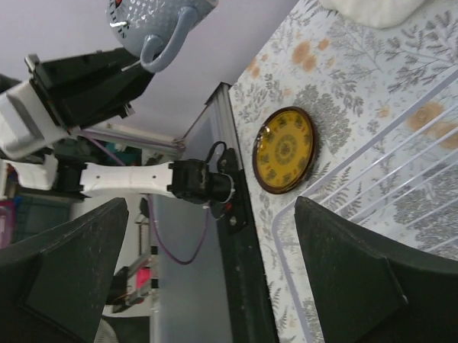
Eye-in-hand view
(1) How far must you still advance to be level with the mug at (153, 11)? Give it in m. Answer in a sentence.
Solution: Along the tool axis, the mug at (153, 11) sits beyond the tool tip by 0.192m.
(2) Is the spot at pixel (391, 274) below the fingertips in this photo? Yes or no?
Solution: Yes.
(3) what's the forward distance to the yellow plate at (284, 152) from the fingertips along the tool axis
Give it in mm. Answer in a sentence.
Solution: Looking down the gripper's axis, the fingertips are behind the yellow plate at (284, 152) by 281mm.
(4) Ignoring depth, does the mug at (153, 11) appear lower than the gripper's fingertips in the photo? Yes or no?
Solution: No.
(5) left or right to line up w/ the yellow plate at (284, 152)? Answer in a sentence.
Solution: Aligning the TCP with the yellow plate at (284, 152) requires a shift to the right.
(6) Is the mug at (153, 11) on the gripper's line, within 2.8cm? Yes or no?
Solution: no
